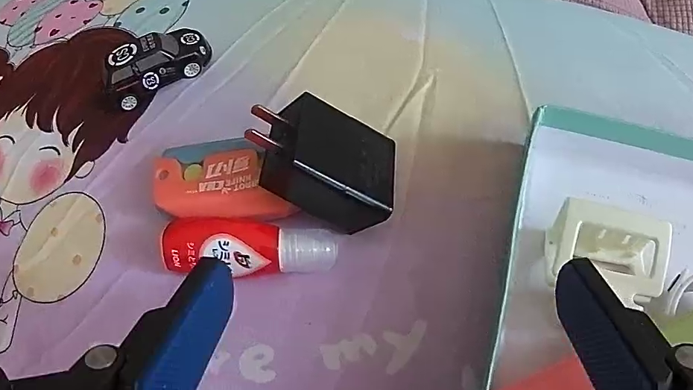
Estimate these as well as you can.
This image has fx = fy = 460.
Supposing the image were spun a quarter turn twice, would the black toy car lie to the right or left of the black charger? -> right
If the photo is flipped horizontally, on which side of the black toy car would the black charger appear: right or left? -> left
